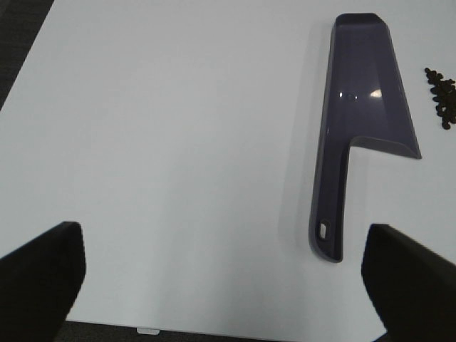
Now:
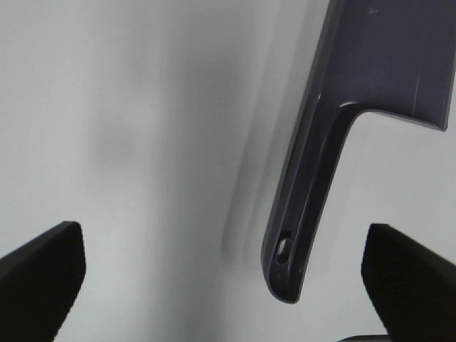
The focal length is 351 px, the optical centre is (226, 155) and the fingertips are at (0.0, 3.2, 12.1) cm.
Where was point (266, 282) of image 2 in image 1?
[315, 251]
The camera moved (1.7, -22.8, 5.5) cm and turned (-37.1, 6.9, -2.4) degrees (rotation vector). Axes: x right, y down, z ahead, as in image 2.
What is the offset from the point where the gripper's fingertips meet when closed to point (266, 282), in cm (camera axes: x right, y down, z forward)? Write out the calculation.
In image 1: (315, 251)
Lens distortion: small
With the camera's turn undone = (315, 251) rotated by (37.1, -6.9, 2.4) degrees = (273, 18)
Disparity in y = 18 − 282 = -264 px
Pixels from centre = 18 − 155 = -137 px
Depth = (focal length × move down − pixels from centre × move ahead) ÷ disparity = (351 × (-22.8) − (-137) × 5.5) ÷ (-264) = (-8002.8 − (-753.5)) ÷ (-264) = -7249.3 ÷ (-264) = 27.5 cm
Right of the camera = (x − centre x) × depth ÷ focal length = (266 − 226) × 27.5 ÷ 351 = 3.1 cm
Down from the camera = (y − centre y) × depth ÷ focal length = (282 − 155) × 27.5 ÷ 351 = 10.0 cm
From the fingertips = (right, down, depth) − fingertips = (3.1, 10.0, 27.5) − (0.0, 3.2, 12.1) = (3.1, 6.8, 15.4) cm
If I closed now, would that point be between the fingertips? no
